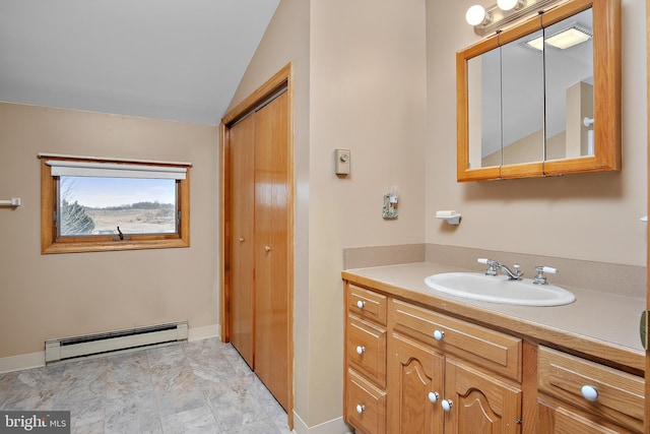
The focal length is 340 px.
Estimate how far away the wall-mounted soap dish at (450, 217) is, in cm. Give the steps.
Opposite edges: (435, 214), (461, 220)
Actual size ≈ 14.0 cm
Apparent size = √((461 - 435)² + (220 - 214)²) = 27 px
Depth = focal length · actual size / apparent size = 340 · 14.0 / 27 = 176.3 cm
